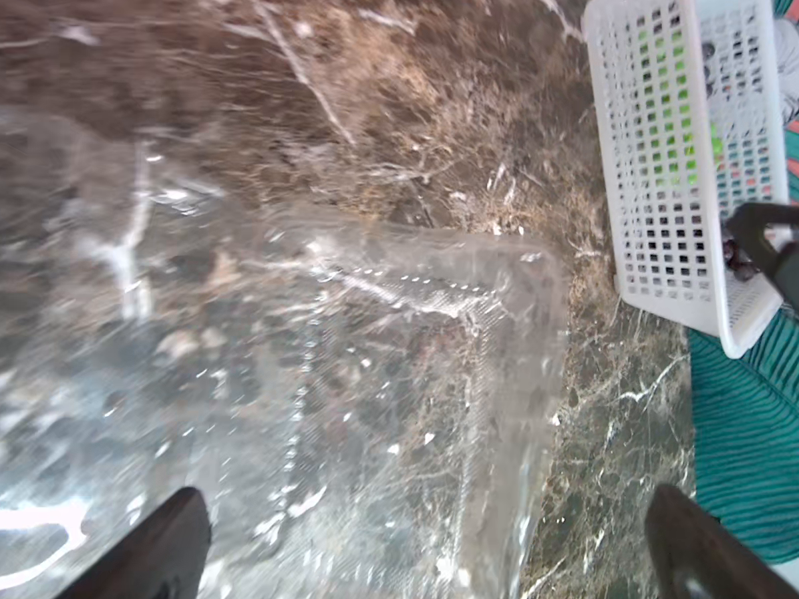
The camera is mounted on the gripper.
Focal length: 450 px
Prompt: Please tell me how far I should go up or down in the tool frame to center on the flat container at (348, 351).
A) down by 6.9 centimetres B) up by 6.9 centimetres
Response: A)

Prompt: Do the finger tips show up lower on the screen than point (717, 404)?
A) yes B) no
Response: A)

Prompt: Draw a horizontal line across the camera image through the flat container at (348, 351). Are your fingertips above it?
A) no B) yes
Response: A)

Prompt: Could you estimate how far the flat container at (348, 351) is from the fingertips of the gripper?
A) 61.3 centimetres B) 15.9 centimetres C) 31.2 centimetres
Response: B)

